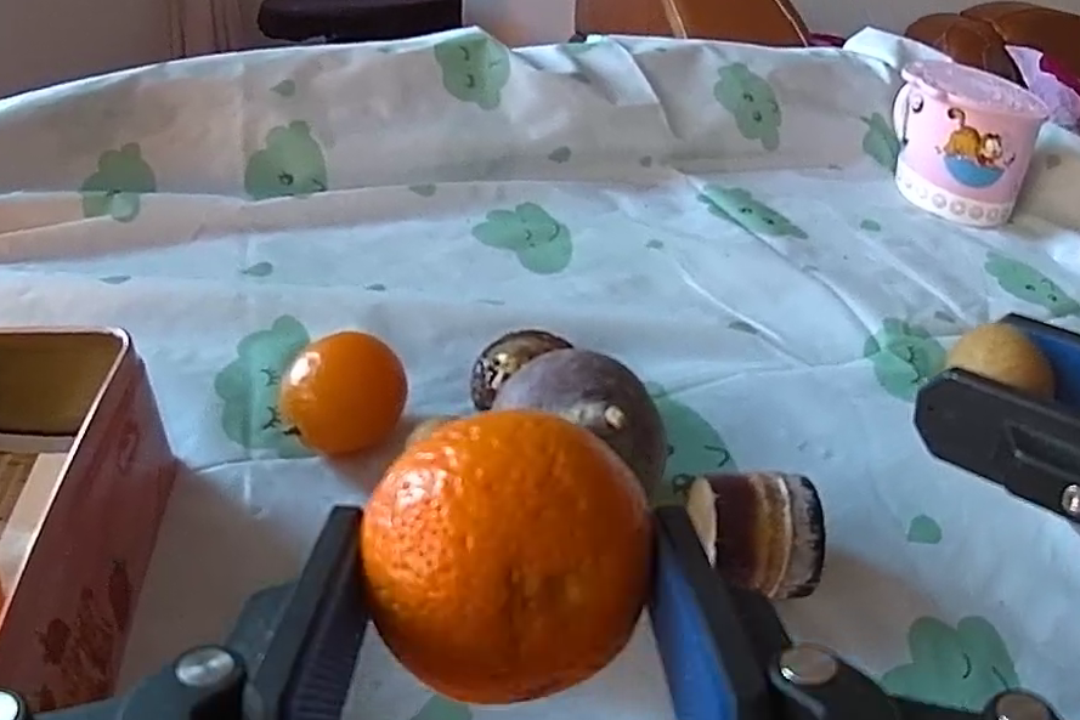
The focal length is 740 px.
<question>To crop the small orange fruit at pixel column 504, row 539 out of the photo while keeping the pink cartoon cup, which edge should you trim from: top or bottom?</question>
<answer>Bottom.</answer>
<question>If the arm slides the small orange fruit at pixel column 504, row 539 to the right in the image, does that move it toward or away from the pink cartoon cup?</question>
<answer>Toward.</answer>
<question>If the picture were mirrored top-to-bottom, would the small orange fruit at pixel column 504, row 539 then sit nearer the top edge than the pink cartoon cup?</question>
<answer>Yes.</answer>
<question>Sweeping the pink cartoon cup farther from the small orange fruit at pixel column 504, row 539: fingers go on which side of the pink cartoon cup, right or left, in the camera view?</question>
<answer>Left.</answer>
